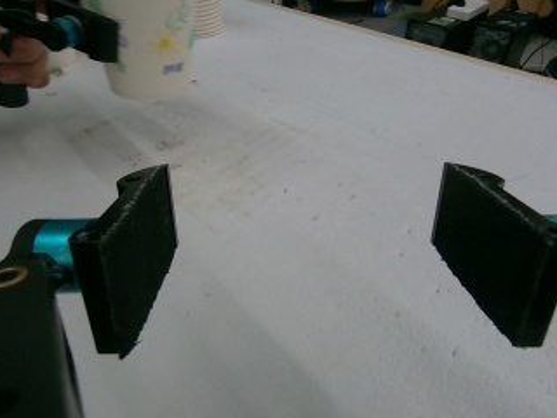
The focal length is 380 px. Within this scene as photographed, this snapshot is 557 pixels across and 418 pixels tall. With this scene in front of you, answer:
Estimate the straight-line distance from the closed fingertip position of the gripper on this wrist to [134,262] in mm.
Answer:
49

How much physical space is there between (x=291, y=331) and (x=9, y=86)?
0.269 m

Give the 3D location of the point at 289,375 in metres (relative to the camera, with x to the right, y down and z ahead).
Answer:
(0.005, 0.071, 0.162)

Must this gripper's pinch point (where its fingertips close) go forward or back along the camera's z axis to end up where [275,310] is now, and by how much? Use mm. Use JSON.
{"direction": "forward", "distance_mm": 72}

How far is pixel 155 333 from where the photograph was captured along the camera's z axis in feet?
0.577

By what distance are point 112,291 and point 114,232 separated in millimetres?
12

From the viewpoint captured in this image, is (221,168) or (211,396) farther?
(221,168)

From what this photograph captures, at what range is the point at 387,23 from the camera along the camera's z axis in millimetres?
2597

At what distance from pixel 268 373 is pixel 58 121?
0.285 meters

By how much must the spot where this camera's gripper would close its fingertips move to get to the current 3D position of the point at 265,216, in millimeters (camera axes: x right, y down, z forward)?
(-16, -2, 121)

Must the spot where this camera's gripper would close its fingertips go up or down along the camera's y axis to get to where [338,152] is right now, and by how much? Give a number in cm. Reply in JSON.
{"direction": "up", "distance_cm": 4.9}

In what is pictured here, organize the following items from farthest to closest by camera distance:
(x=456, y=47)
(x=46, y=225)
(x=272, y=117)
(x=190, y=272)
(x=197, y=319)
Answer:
(x=456, y=47) > (x=272, y=117) > (x=190, y=272) > (x=197, y=319) > (x=46, y=225)

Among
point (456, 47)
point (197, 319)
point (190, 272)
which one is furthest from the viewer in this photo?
point (456, 47)

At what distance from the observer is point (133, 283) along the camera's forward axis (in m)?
0.082

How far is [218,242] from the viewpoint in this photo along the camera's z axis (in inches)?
8.56

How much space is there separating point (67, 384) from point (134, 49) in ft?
0.707

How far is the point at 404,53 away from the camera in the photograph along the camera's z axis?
1.423 feet

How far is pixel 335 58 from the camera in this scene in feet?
1.389

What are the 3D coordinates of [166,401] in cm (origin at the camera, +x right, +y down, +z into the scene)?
(-4.6, 7.9, 15.4)

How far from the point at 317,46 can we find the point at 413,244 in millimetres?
319

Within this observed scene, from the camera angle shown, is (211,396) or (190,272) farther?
(190,272)

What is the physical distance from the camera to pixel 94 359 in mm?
167

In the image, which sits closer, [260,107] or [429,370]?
[429,370]

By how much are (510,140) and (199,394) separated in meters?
0.290

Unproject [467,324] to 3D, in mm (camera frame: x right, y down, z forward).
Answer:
(89, 55, 180)

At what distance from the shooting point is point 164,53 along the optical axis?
0.741 feet

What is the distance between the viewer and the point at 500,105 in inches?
13.43
